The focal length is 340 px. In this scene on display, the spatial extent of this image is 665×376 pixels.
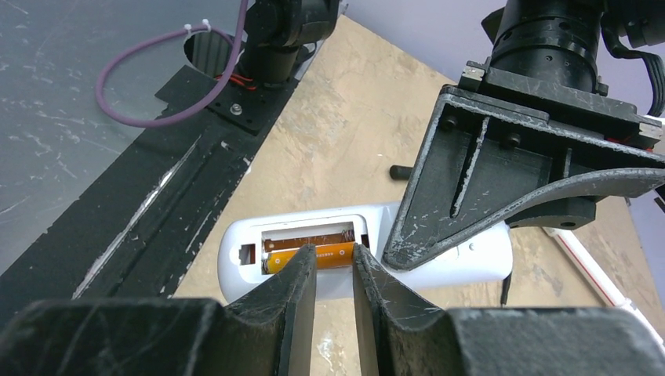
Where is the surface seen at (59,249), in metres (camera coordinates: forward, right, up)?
(0.264, -0.220, -0.045)

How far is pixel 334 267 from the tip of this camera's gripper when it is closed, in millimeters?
11

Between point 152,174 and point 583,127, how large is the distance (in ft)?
1.114

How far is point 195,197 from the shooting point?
1.097ft

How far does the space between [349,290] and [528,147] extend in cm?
10.6

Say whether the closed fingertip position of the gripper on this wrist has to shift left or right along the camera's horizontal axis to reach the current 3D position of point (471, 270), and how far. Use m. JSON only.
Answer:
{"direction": "right", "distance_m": 0.063}

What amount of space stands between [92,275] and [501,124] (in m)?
0.305

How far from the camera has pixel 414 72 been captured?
24.38 inches

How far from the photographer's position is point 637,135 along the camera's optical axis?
145mm

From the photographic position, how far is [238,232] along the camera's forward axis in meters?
0.167

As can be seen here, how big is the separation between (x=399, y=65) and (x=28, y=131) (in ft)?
1.725

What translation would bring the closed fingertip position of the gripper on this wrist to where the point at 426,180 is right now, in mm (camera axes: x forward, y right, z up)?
(10, 43, 32)

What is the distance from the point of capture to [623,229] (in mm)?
651

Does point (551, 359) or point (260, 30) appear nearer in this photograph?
point (551, 359)

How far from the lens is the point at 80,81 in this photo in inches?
13.52

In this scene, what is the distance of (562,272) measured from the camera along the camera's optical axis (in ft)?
1.654

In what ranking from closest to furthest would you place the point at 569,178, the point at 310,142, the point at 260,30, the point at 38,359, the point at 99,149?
1. the point at 38,359
2. the point at 569,178
3. the point at 99,149
4. the point at 260,30
5. the point at 310,142

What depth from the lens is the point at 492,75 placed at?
15.7 cm

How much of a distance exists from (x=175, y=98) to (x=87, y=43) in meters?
0.110

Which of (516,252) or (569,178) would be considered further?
(516,252)

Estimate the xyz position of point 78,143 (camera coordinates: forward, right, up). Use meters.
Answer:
(0.312, -0.241, 0.045)

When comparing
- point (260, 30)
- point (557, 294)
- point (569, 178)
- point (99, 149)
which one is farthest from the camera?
point (557, 294)

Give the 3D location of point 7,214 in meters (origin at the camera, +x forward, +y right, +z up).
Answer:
(0.263, -0.259, -0.017)

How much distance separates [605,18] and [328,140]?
307mm

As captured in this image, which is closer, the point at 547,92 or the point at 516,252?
the point at 547,92

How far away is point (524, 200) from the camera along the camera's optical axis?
5.68 inches

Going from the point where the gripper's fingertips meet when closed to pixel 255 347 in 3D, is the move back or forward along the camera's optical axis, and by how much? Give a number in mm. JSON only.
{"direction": "back", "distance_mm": 102}
